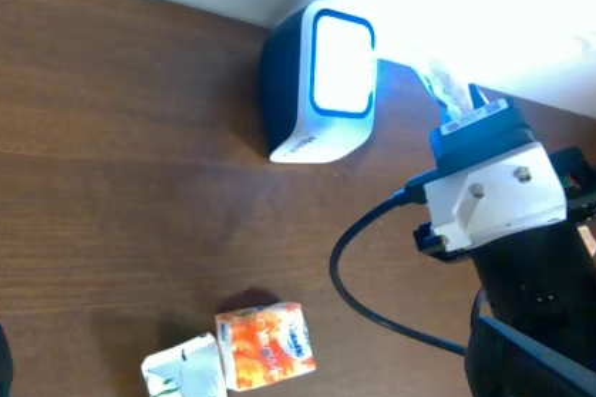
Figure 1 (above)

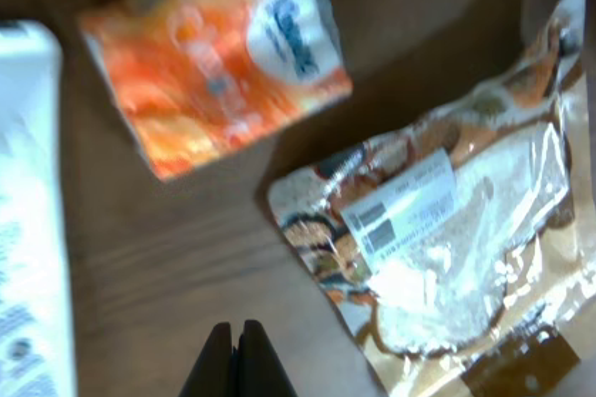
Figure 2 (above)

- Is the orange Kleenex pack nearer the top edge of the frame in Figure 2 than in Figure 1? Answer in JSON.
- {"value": "yes"}
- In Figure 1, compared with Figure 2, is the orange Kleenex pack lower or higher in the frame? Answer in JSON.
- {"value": "lower"}
